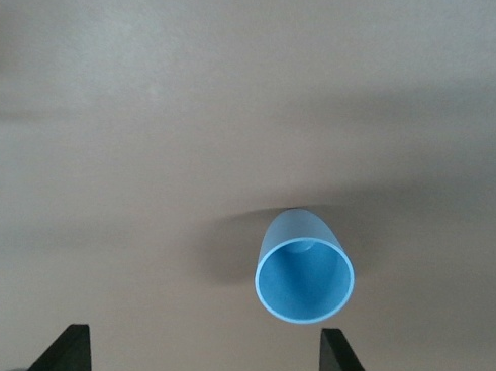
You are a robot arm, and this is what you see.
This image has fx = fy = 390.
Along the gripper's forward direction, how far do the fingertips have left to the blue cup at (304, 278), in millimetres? 214 mm
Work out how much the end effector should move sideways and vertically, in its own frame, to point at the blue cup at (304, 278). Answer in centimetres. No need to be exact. right: 8 cm; down: 3 cm
